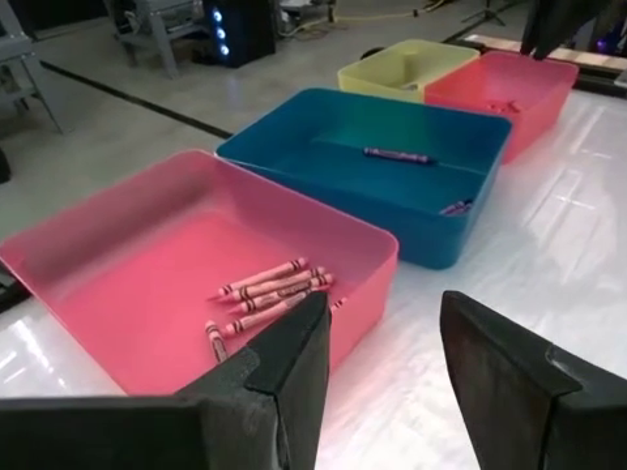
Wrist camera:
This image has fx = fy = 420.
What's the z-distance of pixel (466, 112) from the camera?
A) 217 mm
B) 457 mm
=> B)
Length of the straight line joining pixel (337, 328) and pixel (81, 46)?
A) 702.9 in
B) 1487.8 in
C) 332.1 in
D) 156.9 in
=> D)
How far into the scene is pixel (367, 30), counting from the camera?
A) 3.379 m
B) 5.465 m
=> A)
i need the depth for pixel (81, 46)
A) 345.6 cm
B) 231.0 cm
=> A)
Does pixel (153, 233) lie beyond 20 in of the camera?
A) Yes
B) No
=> B)
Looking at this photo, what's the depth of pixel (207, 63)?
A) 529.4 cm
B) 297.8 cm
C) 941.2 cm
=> B)
